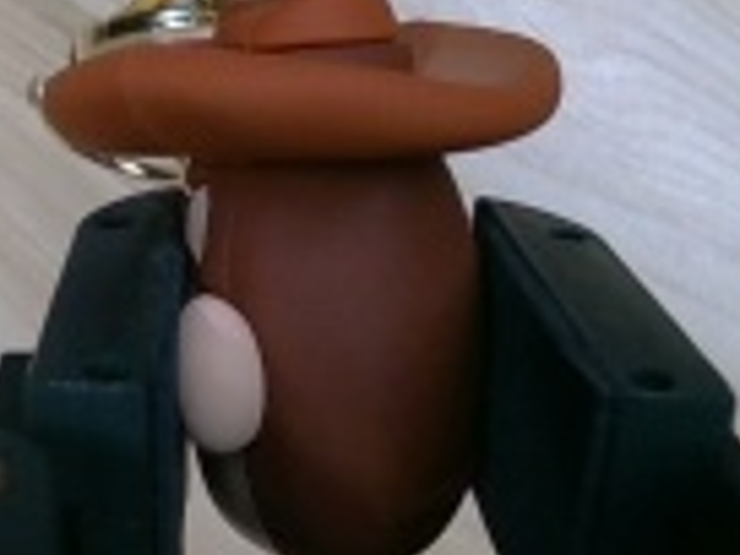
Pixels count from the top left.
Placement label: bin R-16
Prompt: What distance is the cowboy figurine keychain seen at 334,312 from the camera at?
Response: around 9.3 cm

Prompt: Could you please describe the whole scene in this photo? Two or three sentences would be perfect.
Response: A brown, rounded figurine wearing an orange-brown wide-brimmed hat sits between two dark gripper jaws. It has pale oval parts on its left side, and a shiny metal ring is partly visible behind the hat. The background is a pale surface with a faint streaked texture.

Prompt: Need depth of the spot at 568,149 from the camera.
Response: around 32.0 cm

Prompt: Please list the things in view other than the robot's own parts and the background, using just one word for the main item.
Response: Keychain

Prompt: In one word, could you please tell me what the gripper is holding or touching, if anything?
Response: Figurine

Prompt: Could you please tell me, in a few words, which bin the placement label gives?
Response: Bin R-16

